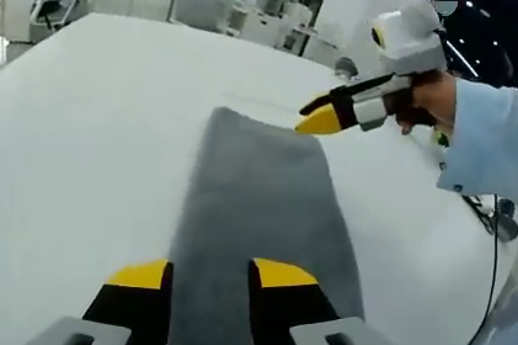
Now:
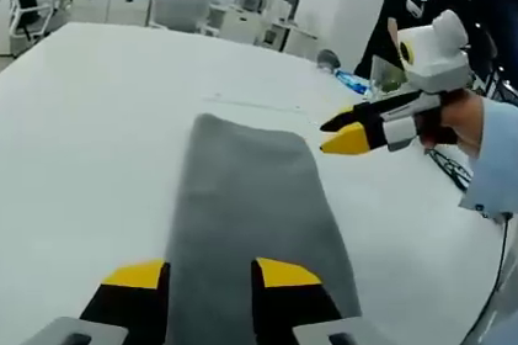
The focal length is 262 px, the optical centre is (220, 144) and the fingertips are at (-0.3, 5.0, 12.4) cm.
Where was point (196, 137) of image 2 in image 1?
[212, 130]
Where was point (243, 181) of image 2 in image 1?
[255, 175]
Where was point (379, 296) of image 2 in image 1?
[383, 297]
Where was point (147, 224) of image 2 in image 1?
[157, 213]
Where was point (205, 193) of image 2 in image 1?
[217, 184]
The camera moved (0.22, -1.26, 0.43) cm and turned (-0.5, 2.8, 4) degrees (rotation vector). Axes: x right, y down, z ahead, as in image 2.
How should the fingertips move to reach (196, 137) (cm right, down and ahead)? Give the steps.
Match in image 1: (212, 130)
Lens distortion: small
Corrected for the turn = (212, 130) rotated by (0.5, -2.8, -4) degrees = (198, 129)
Disparity in y = 129 - 137 = -8 px, too small to triangulate
Depth ≈ 35.5 cm
Right of the camera = (x - centre x) * depth / focal length = (196 - 220) * 35.5 / 262 = -3.3 cm
Down from the camera = (y - centre y) * depth / focal length = (137 - 144) * 35.5 / 262 = -0.9 cm
From the fingertips = (right, down, depth) - fingertips = (-3.3, -0.9, 35.5) - (-0.3, 5.0, 12.4) = (-3.0, -5.9, 23.1) cm
Between the fingers? no
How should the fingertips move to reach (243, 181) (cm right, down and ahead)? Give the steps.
Match in image 1: (255, 175)
Lens distortion: small
Corrected for the turn = (255, 175) rotated by (0.5, -2.8, -4) degrees = (244, 170)
Disparity in y = 170 - 181 = -11 px
Pixels from centre = 170 - 144 = 26 px
Depth = (focal length * move down - pixels from centre * move ahead) / disparity = (262 * (-1.26) - 26 * 0.43) / (-11) = (-330.12 - 11.18) / (-11) = -341.3 / (-11) = 31.0 cm
Right of the camera = (x - centre x) * depth / focal length = (243 - 220) * 31.0 / 262 = 2.7 cm
Down from the camera = (y - centre y) * depth / focal length = (181 - 144) * 31.0 / 262 = 4.4 cm
From the fingertips = (right, down, depth) - fingertips = (2.7, 4.4, 31.0) - (-0.3, 5.0, 12.4) = (3.0, -0.6, 18.6) cm
Between the fingers? no
